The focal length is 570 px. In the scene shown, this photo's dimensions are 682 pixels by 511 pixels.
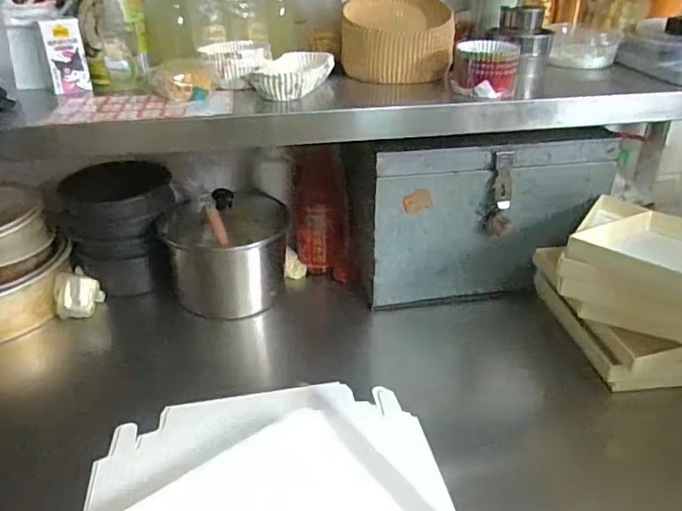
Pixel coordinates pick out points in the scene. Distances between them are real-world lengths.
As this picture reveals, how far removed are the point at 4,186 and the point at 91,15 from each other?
1.133 ft

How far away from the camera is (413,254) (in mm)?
806

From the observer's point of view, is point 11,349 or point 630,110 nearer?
point 630,110

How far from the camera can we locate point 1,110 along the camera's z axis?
0.63 metres

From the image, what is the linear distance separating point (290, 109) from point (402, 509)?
44.8 centimetres

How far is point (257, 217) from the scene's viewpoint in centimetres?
91.9

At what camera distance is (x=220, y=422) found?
641 millimetres

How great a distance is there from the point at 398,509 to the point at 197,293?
45.5 centimetres

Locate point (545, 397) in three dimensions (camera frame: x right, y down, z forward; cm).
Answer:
(31.1, 21.6, 87.3)

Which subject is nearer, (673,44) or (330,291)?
(673,44)

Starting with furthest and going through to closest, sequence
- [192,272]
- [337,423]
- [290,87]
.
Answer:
[192,272], [290,87], [337,423]

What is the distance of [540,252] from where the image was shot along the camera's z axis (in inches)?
31.36

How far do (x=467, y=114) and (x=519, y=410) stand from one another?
0.48 metres

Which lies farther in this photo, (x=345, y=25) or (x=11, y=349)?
(x=11, y=349)

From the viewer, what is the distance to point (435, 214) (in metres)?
0.78

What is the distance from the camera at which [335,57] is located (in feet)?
2.55

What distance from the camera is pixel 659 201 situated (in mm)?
1012

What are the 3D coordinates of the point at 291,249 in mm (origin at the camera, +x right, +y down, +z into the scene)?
(-80, -10, 918)

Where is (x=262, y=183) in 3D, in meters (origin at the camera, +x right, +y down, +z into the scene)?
(-0.126, -0.115, 0.902)

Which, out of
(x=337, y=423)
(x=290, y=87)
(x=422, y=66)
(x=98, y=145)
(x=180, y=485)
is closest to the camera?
(x=180, y=485)

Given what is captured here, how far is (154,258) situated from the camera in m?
0.84

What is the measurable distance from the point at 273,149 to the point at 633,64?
1.754 feet

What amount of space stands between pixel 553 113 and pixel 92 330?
2.360 ft
